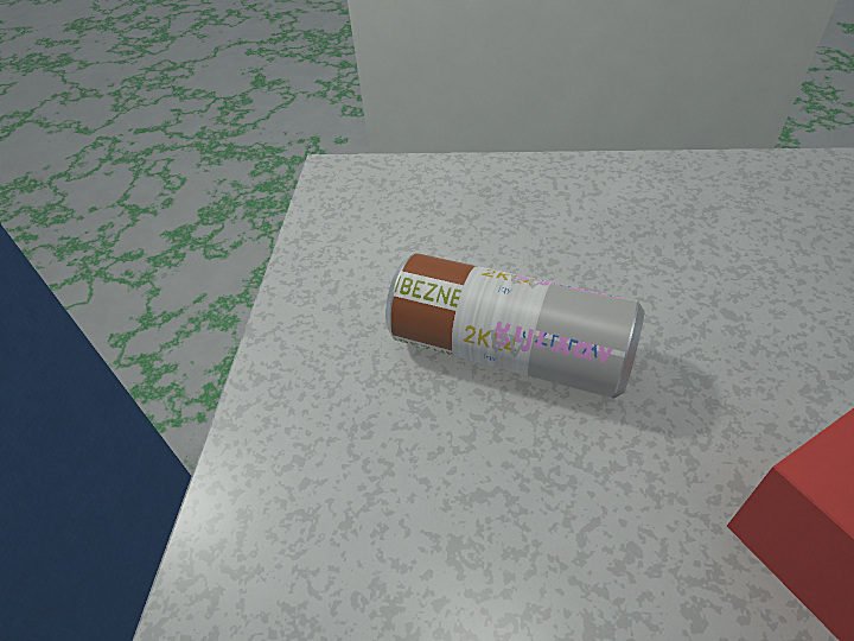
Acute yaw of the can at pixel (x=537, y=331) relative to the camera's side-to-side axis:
21°
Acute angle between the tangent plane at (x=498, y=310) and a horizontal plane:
31°
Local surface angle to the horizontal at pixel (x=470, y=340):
74°
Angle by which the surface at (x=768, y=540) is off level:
90°
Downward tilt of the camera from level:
48°
